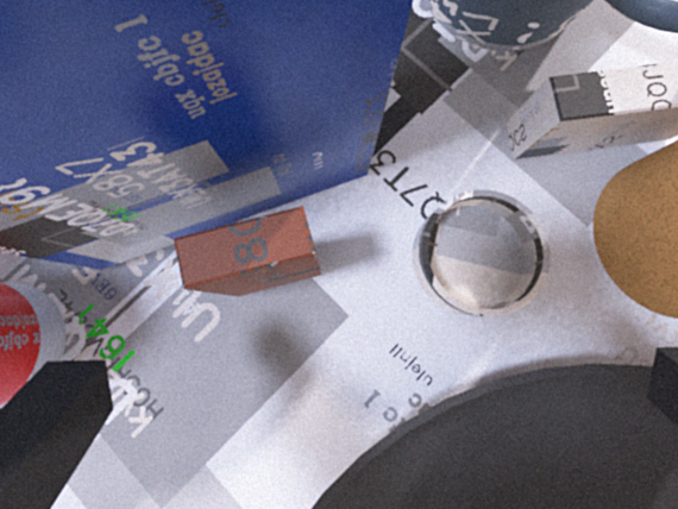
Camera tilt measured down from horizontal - 83°
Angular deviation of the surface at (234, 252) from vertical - 90°
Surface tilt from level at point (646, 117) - 90°
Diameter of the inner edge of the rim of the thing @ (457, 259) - 37 millimeters
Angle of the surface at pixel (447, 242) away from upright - 90°
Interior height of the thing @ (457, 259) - 15 millimeters
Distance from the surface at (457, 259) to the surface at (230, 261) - 92 millimeters
